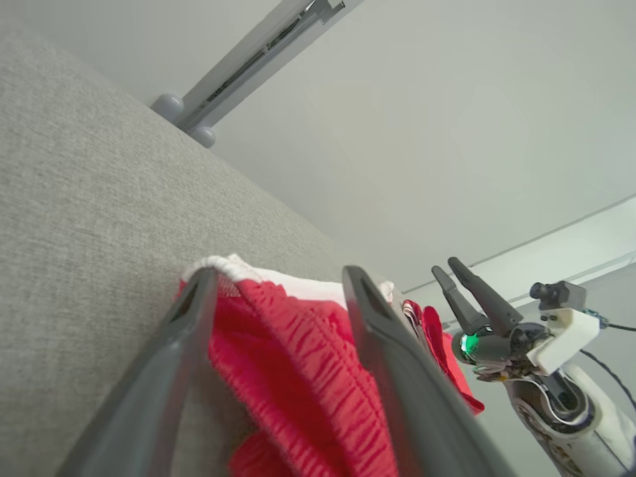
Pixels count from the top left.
<question>What's the z-distance of the surface at (x=258, y=222) from the camera?</question>
<answer>0.236 meters</answer>
<question>Tell me the distance from the viewpoint to the surface at (x=85, y=407).</question>
<answer>0.078 meters</answer>
<question>Where along the depth axis is the surface at (x=143, y=44), counting from the camera?</question>
<answer>0.435 meters</answer>
<question>Where along the depth axis is the surface at (x=385, y=131), counting from the camera?</question>
<answer>0.648 meters</answer>
<question>Estimate the camera's range to the surface at (x=74, y=318).</question>
<answer>0.087 meters</answer>
